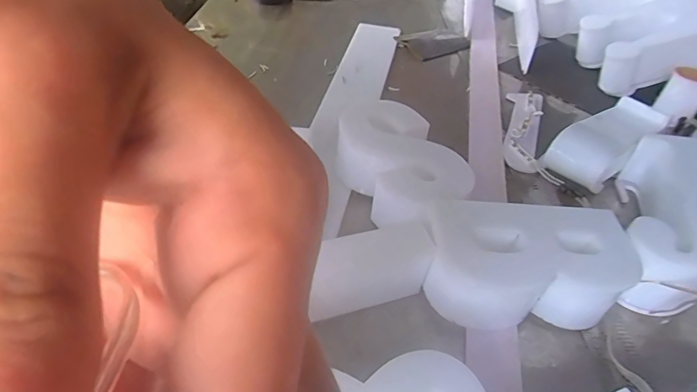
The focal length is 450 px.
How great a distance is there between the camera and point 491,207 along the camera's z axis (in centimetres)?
26.4

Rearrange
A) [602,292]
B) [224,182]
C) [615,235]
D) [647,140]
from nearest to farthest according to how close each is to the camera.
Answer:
1. [224,182]
2. [602,292]
3. [615,235]
4. [647,140]

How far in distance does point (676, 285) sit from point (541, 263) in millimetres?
79

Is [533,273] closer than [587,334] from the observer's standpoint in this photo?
Yes

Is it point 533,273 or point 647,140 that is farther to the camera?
point 647,140

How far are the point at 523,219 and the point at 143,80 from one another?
23.2 centimetres

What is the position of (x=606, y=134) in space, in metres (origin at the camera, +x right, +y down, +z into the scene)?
(0.208, -0.050, 0.364)

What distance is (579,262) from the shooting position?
24.0 centimetres

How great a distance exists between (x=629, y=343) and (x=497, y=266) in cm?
9.8

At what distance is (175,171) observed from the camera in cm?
7.2

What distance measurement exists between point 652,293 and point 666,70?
11.05 inches

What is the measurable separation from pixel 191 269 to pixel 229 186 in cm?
1.4

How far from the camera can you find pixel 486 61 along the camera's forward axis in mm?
507

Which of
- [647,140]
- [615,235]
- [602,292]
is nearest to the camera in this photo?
[602,292]

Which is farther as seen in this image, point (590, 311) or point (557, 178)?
point (557, 178)

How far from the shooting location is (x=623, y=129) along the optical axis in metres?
0.370

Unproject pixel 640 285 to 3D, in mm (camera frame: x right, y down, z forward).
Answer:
(165, 50, 255)

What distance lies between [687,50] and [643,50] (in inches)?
1.58

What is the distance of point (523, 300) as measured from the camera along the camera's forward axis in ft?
0.736

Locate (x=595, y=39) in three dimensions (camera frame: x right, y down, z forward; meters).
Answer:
(0.251, -0.159, 0.460)

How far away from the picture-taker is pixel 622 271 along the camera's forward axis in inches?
9.22

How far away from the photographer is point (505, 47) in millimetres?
540

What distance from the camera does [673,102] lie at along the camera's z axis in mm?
443
